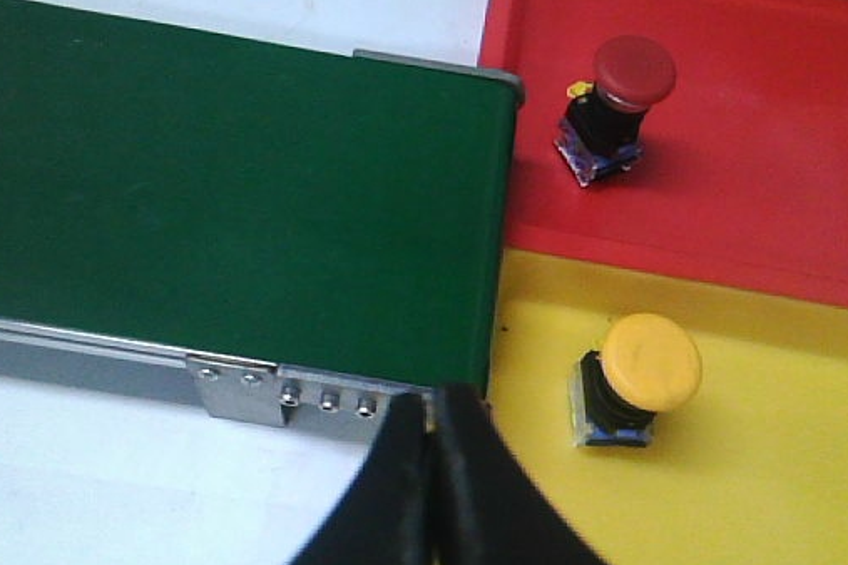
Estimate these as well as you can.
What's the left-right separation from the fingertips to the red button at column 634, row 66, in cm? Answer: 8.9 to the right
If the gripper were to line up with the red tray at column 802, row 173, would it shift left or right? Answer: right
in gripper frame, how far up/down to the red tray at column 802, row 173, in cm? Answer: 5.7 down
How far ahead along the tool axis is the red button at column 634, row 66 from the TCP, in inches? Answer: 10.9
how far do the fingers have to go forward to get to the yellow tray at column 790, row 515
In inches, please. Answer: 7.6
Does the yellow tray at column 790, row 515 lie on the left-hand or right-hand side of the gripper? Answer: right
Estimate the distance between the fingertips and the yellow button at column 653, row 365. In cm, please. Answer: 21.0
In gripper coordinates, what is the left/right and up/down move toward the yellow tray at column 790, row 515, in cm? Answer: 15.1 to the right / 16.8 down
